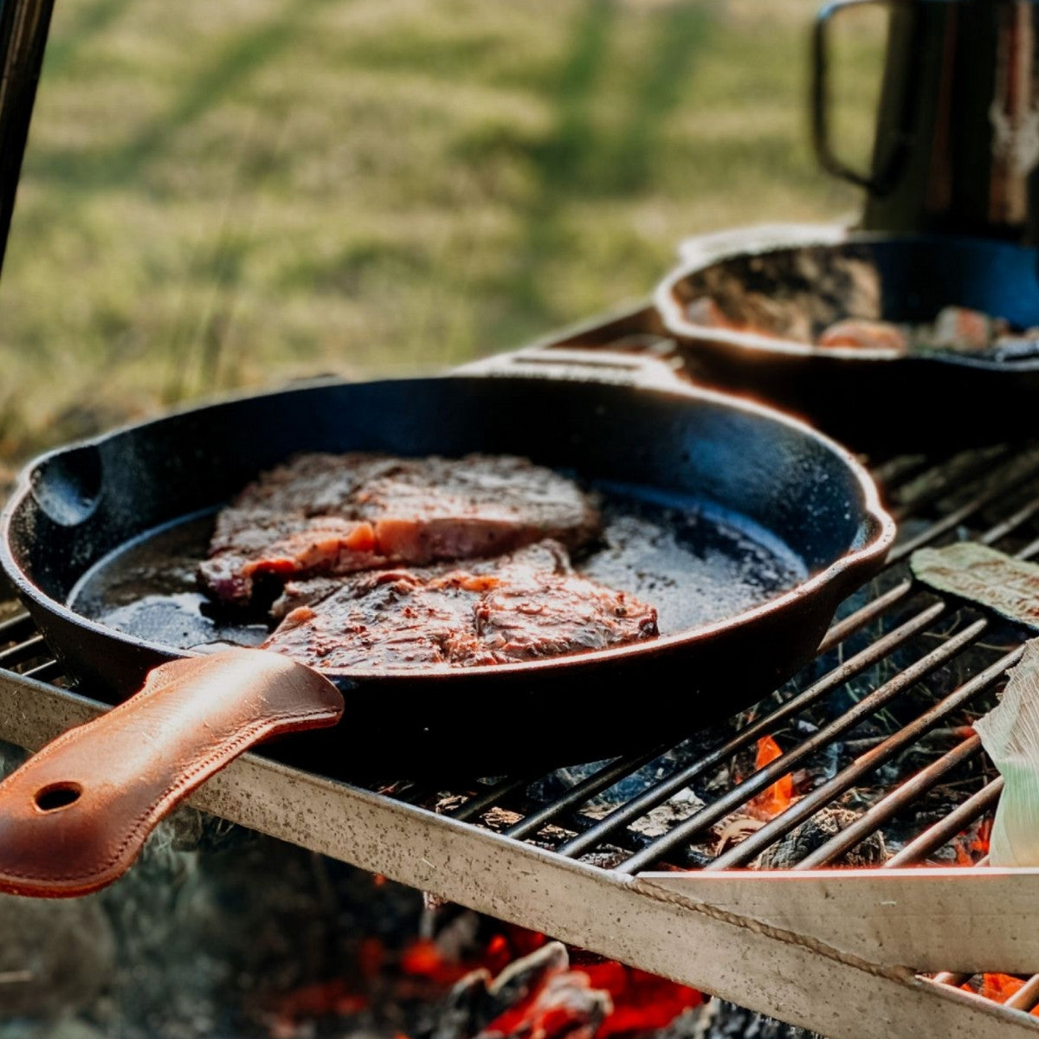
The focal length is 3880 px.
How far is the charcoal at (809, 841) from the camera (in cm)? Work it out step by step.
Endpoints: (750, 863), (887, 858)
Real size ≈ 4.6 cm
Size in the image = √((887 − 750)² + (863 − 858)²) = 137 px
Distance from the camera = focal length × real size ÷ size in the image = 3880 × 4.6 ÷ 137 = 130.3 cm
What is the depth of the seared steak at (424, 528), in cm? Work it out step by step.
Endpoints: (198, 568), (595, 503)
Real size ≈ 14.6 cm
Size in the image = √((595 − 198)² + (568 − 503)²) = 402 px
Distance from the camera = focal length × real size ÷ size in the image = 3880 × 14.6 ÷ 402 = 140.9 cm
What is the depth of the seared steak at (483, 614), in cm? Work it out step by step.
Endpoints: (263, 647), (625, 592)
Real size ≈ 12.4 cm
Size in the image = √((625 − 263)² + (647 − 592)²) = 366 px
Distance from the camera = focal length × real size ÷ size in the image = 3880 × 12.4 ÷ 366 = 131.5 cm
